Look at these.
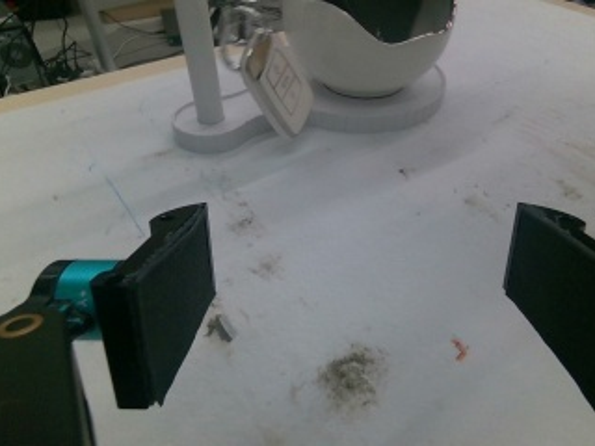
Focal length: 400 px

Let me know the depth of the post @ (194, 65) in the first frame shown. 10.8 inches
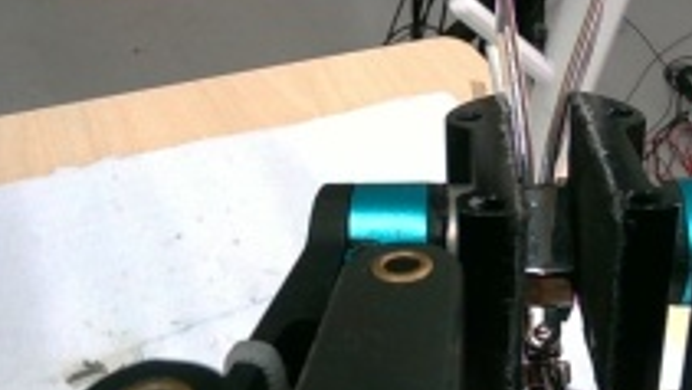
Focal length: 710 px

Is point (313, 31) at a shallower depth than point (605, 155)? no
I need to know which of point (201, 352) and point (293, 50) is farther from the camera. point (293, 50)
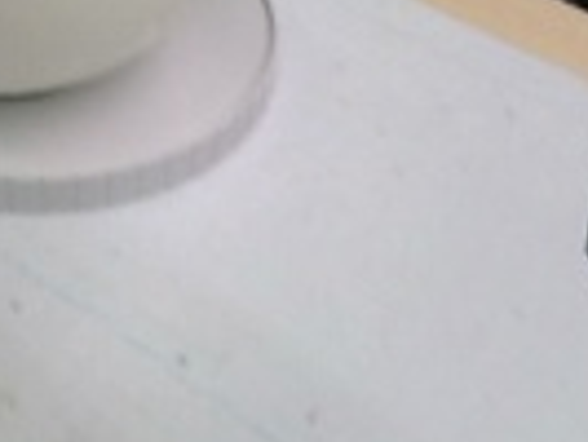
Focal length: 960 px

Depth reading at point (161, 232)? 11.4 inches
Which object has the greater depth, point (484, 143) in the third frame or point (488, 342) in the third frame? point (484, 143) in the third frame
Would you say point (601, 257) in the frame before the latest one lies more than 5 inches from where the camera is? no
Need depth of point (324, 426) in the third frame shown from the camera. 10.1 inches
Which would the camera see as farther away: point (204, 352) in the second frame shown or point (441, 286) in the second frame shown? point (204, 352) in the second frame shown
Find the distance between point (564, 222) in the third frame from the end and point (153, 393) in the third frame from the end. 3.6 inches
